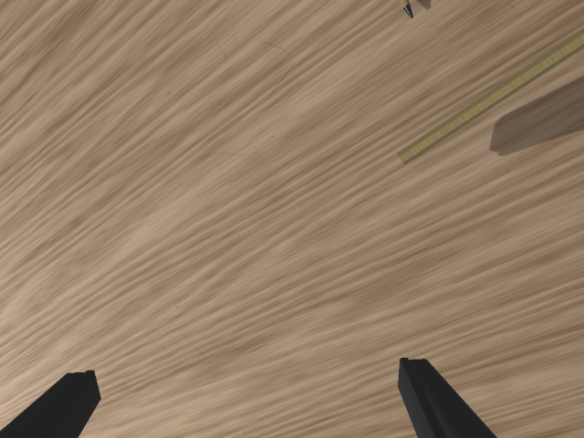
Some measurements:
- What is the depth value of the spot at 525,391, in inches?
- About 6.6 inches.
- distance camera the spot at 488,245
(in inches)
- It's about 6.1 inches away.
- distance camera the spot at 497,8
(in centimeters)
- 13.4 centimeters or so.
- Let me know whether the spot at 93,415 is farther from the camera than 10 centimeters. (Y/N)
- Y
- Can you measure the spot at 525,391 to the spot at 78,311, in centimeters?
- It's about 23.9 centimeters.
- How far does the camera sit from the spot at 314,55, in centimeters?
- Close to 15.3 centimeters.
